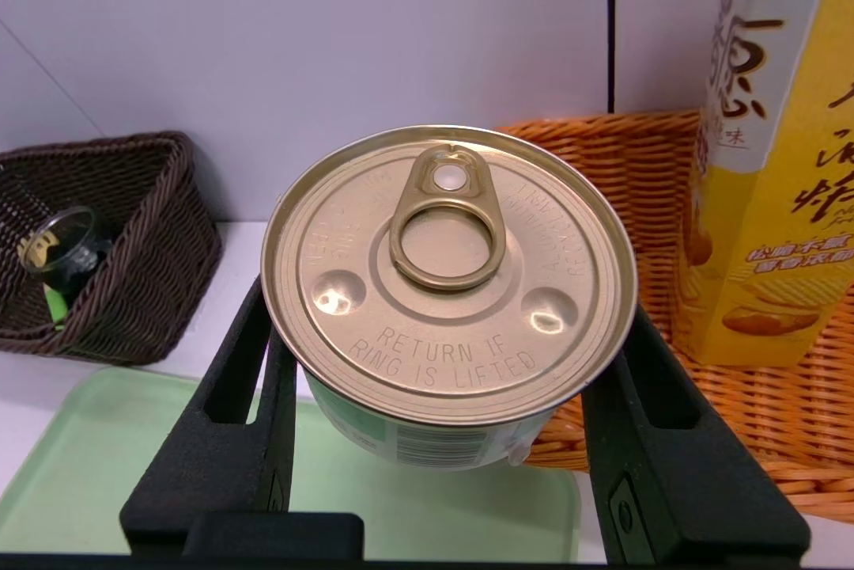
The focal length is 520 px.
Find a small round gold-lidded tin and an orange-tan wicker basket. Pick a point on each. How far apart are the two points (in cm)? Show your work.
Small round gold-lidded tin: pixel (450, 331), depth ≈ 9.2 cm
Orange-tan wicker basket: pixel (805, 412), depth ≈ 23.7 cm
Gap in the image plane ≈ 19.1 cm
Depth gap = 23.7 - 9.2 = 14.5 cm
Straight-line distance = √(gap in the image plane² + depth gap²) = √(19.1² + 14.5²) = 24.0 cm
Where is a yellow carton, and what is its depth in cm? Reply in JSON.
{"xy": [784, 222], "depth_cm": 17.4}
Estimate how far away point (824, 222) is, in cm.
17.0
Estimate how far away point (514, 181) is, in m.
0.112
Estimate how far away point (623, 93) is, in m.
0.274
